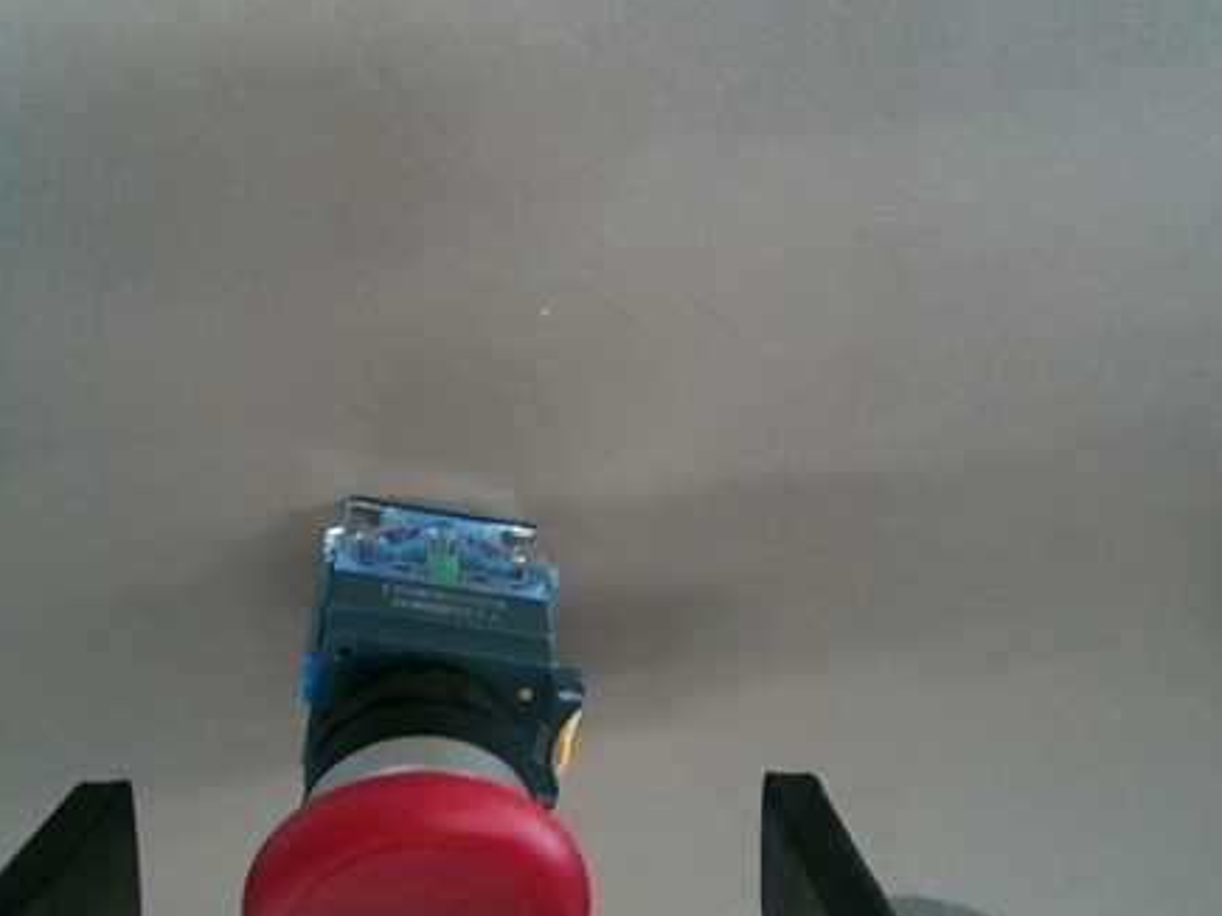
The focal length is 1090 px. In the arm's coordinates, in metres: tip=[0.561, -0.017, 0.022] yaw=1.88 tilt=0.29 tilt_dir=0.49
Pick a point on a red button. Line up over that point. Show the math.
Red button: pixel (422, 903)
Going straight down, the gripper lands at: (454, 672)
Gap right in the image ~ -0.002 m
Gap up in the image ~ 0.024 m (measured parallel to the ground, though from here the point appears below the landing spot)
Image right, in the arm's axes = (cos(yaw), sin(yaw)) = (cos(1.88), sin(1.88)) = (-0.304, 0.953)
Image up, in the arm's axes = (-sin(yaw), cos(yaw)) = (-0.953, -0.304)
Move = gap right * image right + gap up * image up = -0.002 * (-0.304, 0.953) + 0.024 * (-0.953, -0.304) = (-0.022, -0.009) m
Target = tip + move = (0.561, -0.017) + (-0.022, -0.009) = (0.539, -0.026) m
Length of the move = sqrt((-0.022)**2 + (-0.009)**2) = 0.024 m
Lined up before moving (within 0.02 m)? 0.024 >= 0.02, so no
